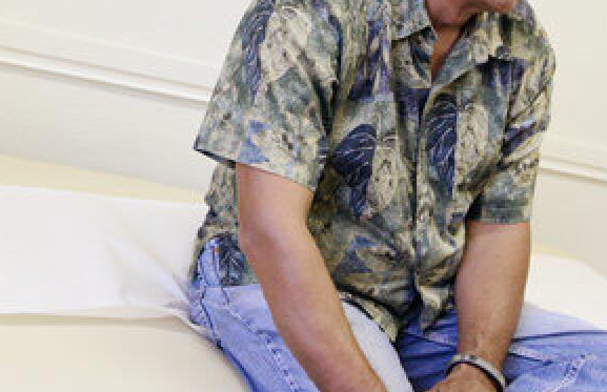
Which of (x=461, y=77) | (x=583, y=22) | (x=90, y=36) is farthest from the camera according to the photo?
(x=583, y=22)

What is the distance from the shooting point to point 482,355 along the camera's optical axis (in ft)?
4.49

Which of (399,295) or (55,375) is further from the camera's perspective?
(399,295)

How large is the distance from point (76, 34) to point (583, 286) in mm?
1329

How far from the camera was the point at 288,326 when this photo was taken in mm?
1197

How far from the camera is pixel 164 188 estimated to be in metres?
1.96

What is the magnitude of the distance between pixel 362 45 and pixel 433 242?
0.34m

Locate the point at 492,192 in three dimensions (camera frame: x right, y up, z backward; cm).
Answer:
(32, 1, -150)

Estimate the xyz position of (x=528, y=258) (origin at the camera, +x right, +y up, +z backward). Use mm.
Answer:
(371, -102, -1476)

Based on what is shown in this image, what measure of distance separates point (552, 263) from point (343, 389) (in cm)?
117

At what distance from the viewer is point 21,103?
1.91 m

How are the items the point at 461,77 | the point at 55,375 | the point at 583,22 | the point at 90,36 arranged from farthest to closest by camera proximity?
the point at 583,22, the point at 90,36, the point at 461,77, the point at 55,375

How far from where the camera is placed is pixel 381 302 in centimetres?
142

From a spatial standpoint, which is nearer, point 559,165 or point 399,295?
point 399,295

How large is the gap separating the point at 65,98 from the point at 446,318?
1.01 m

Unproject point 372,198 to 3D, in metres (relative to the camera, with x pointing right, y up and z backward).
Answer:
(0.10, 0.00, -1.33)

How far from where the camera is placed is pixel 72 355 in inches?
49.5

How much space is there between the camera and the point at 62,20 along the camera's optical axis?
1.88m

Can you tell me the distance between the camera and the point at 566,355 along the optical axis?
140cm

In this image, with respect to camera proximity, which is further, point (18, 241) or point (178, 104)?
point (178, 104)

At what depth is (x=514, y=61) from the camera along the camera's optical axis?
147 cm

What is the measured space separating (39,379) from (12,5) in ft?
3.21

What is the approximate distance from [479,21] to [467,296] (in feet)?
1.49
